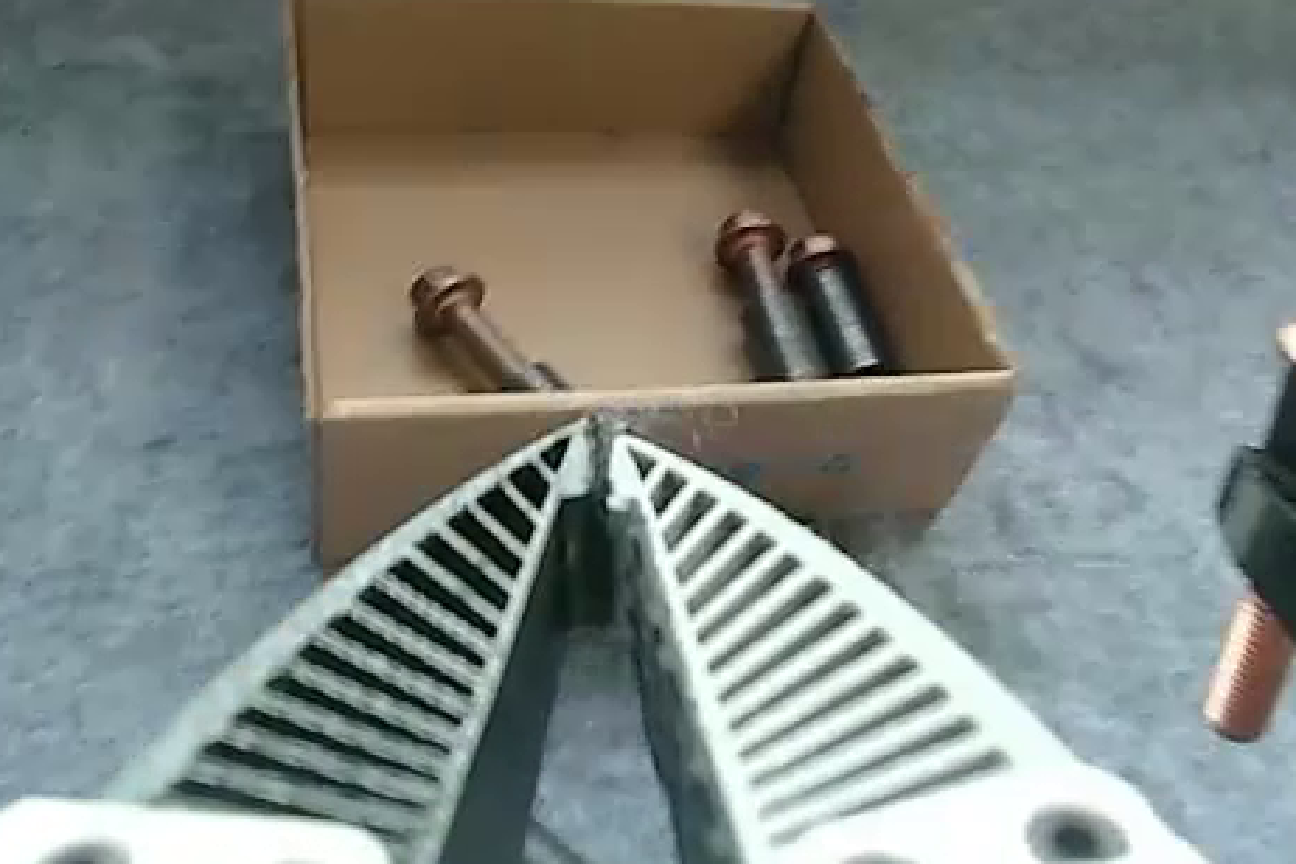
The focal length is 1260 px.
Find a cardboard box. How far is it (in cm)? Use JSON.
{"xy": [548, 141], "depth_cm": 39.4}
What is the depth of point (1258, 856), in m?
0.267
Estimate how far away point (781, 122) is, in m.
0.411
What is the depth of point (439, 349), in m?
0.327
